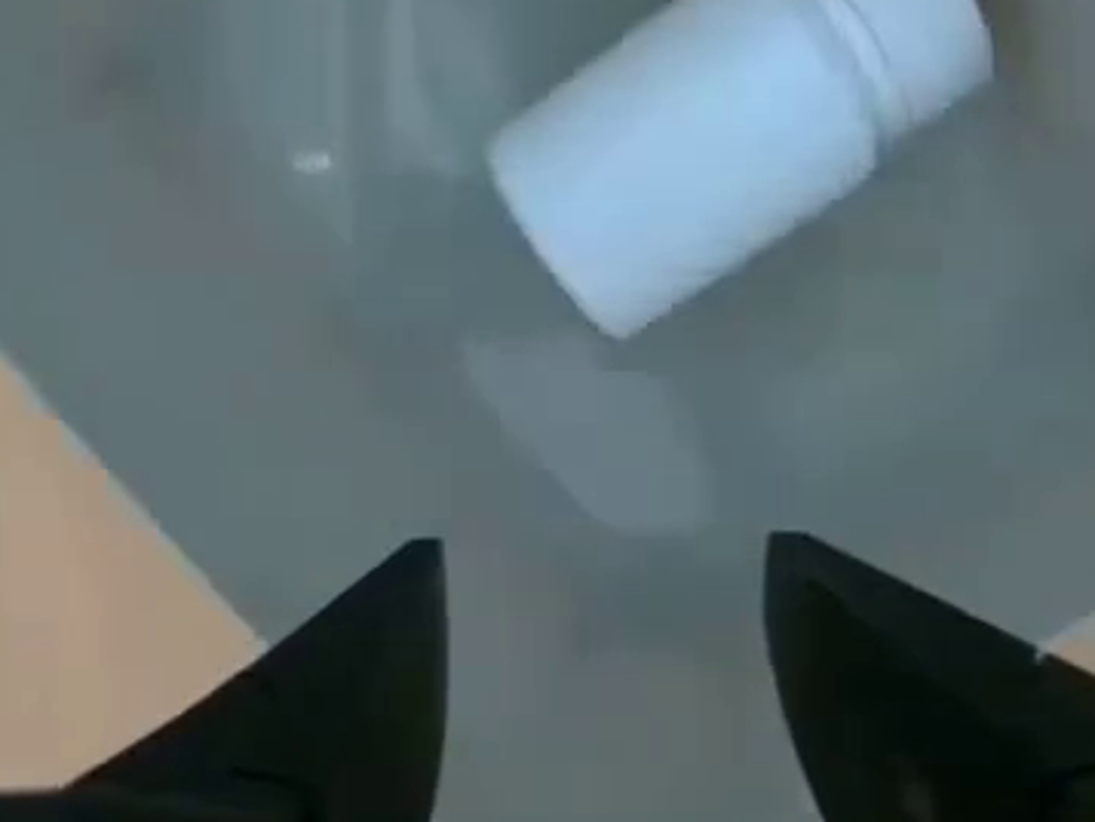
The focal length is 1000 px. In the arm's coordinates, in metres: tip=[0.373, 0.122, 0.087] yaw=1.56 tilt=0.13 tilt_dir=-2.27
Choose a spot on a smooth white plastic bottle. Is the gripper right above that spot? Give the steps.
Smooth white plastic bottle: pixel (688, 121)
Going straight down, the gripper lands at: (605, 372)
Error right in the image ≈ 0.011 m
Error up in the image ≈ 0.047 m
Image right, in the arm's axes = (cos(yaw), sin(yaw)) = (cos(1.56), sin(1.56)) = (0.011, 1.000)
Image up, in the arm's axes = (-sin(yaw), cos(yaw)) = (-1.000, 0.011)
Move = error right × image right + error up × image up = 0.011 × (0.011, 1.000) + 0.047 × (-1.000, 0.011) = (-0.047, 0.012) m
New position = tip + move = (0.373, 0.122) + (-0.047, 0.012) = (0.326, 0.134) m
Length of the move = √((-0.047)² + 0.012²) = 0.049 m
Lined up (within 0.02 m)? 0.049 ≥ 0.02, so no
